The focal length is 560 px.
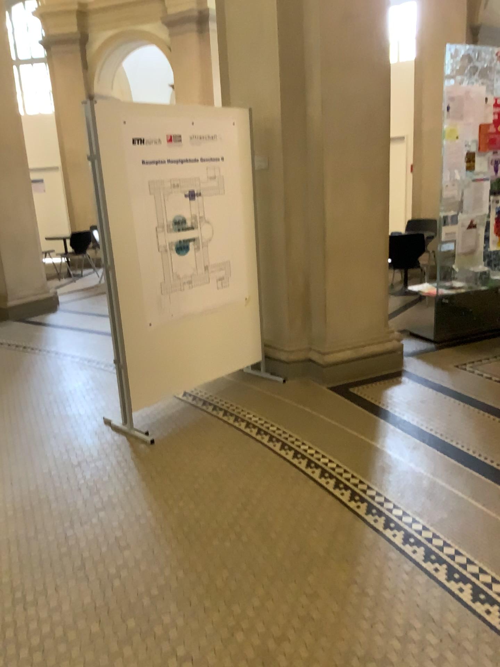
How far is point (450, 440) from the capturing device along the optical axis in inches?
124

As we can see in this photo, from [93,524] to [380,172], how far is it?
3004 millimetres

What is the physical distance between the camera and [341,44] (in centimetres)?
363

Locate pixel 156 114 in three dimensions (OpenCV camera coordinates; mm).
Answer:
(-553, -1265, 3250)

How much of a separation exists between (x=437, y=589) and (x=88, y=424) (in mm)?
2382

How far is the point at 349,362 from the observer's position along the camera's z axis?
4.18 meters

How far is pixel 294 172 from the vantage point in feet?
12.8

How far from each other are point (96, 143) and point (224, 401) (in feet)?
6.07

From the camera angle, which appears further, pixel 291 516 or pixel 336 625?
pixel 291 516

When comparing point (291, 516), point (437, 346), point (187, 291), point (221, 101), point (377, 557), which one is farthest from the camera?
point (437, 346)

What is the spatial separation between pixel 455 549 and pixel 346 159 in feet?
8.61

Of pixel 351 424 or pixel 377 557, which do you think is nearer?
pixel 377 557

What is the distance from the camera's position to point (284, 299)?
4156 millimetres

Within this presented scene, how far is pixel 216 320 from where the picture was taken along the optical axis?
3896mm

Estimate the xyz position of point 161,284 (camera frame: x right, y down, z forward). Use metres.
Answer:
(-0.55, -0.29, 3.45)

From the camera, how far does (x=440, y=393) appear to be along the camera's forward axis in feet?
12.5

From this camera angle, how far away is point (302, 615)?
196cm

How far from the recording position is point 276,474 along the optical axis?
2895 millimetres

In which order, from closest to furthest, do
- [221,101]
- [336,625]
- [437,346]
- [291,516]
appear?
[336,625]
[291,516]
[221,101]
[437,346]

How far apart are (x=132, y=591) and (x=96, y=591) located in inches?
5.6

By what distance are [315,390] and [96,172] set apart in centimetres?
206

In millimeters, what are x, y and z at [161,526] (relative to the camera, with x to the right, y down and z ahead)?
(-403, 876, 2506)

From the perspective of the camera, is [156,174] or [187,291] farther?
[187,291]
